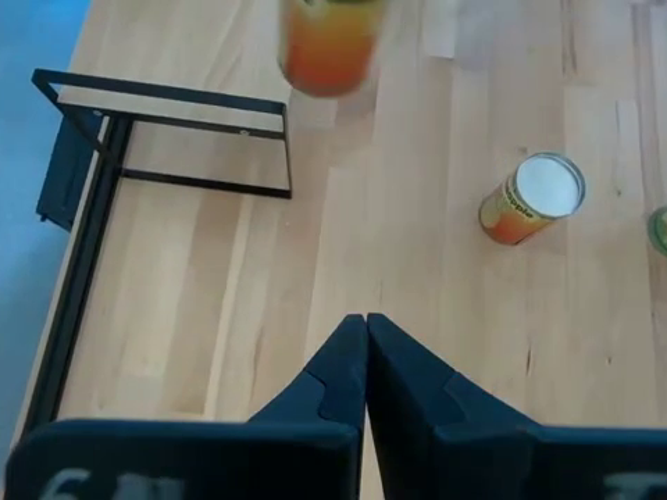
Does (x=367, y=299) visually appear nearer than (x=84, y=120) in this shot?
No

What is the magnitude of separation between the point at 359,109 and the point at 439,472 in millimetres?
540

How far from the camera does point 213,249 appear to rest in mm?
499

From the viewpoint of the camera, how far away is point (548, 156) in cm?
44.5

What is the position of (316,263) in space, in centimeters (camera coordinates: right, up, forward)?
(-2.0, -1.5, 50.1)

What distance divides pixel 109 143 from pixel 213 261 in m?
0.18

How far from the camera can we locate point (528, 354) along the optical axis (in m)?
0.49

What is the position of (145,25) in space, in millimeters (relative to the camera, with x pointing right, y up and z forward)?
(-171, 203, 401)

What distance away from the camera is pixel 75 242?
0.48m

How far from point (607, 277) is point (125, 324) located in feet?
1.76

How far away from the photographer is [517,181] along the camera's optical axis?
1.426 feet

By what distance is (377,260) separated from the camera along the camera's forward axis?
0.51 m

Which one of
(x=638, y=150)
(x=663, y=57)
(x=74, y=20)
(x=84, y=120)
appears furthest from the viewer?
(x=74, y=20)

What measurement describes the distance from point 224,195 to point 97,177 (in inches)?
5.59

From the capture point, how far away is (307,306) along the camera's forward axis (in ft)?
1.60

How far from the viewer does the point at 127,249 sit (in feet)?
1.61

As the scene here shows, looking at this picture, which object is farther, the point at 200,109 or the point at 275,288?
the point at 275,288
